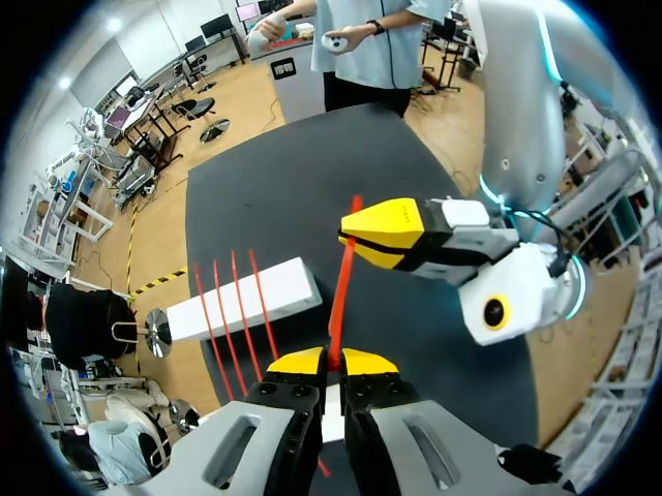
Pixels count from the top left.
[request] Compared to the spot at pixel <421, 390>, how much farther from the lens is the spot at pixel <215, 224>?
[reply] The spot at pixel <215, 224> is farther by 14.7 cm.
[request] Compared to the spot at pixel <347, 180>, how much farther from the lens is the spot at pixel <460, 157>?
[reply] The spot at pixel <460, 157> is farther by 98.3 cm.
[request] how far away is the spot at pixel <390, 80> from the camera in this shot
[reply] Its depth is about 52.3 cm.
